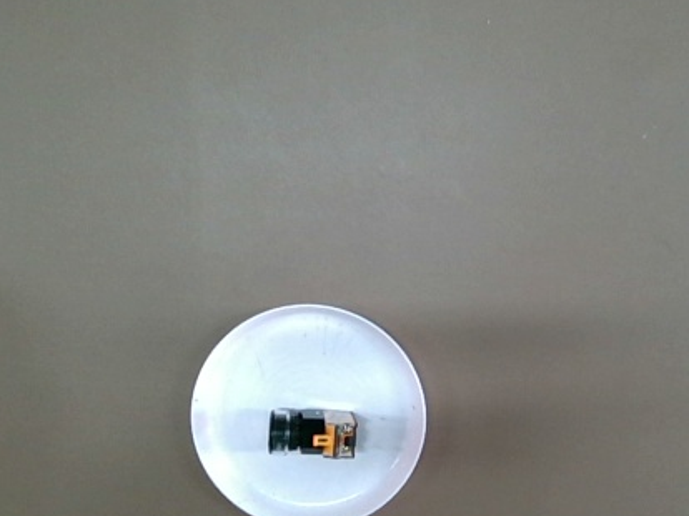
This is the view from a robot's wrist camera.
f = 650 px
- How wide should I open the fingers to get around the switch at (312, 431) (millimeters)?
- 34 millimetres.
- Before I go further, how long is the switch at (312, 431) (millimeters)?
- 65 millimetres.
